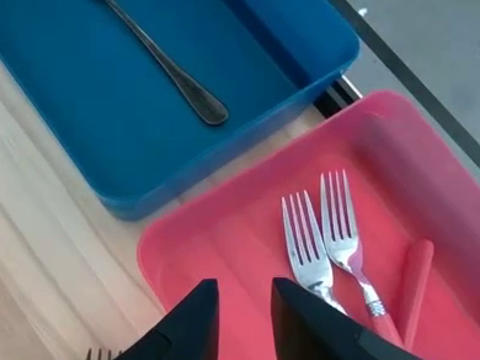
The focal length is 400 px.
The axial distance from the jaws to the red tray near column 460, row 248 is 0.14 meters.
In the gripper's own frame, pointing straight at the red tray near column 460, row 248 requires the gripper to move down.
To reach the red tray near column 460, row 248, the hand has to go right.
